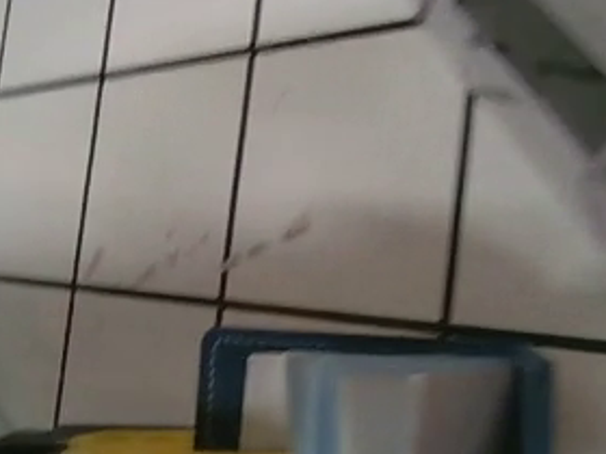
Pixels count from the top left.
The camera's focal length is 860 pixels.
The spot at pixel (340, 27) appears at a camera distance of 311 millimetres.
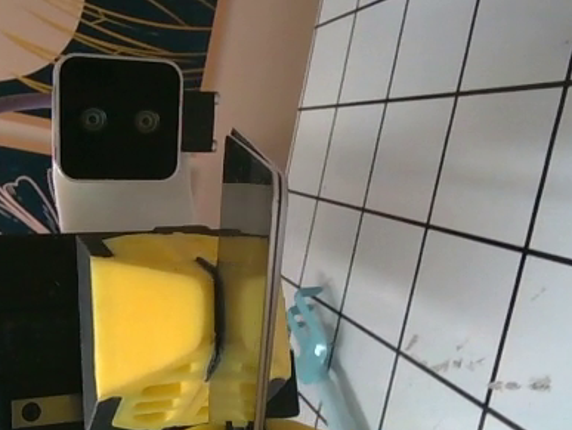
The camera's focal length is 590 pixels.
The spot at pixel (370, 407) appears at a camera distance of 482 millimetres.
